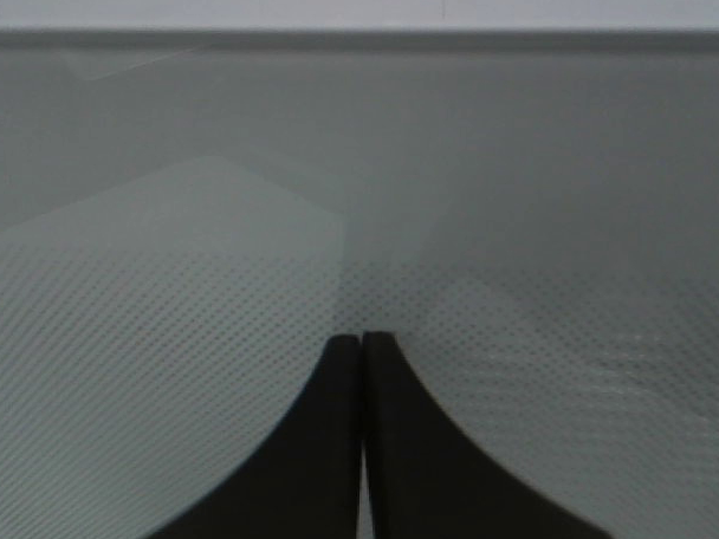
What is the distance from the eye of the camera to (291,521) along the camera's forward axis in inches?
2.46

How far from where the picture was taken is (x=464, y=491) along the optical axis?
0.07 metres

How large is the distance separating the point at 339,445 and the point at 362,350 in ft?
0.10

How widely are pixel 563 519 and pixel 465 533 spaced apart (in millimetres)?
11

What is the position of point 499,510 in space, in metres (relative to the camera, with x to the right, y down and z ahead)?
(0.015, 0.026, 0.064)

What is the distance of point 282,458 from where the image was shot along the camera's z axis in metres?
0.08

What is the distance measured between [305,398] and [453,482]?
30 mm

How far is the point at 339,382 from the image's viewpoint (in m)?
0.10

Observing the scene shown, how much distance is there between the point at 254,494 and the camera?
0.226 ft

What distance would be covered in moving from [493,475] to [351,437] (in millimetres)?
23

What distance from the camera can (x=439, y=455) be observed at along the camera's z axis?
0.251ft

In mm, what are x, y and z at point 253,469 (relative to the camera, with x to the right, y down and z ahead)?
(-13, 25, 75)

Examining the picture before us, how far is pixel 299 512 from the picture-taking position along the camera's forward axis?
64mm

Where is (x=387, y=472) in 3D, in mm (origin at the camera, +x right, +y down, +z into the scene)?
(3, 25, 73)

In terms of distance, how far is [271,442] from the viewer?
8.1cm

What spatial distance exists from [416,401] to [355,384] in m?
0.01

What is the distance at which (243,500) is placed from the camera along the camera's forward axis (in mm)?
68
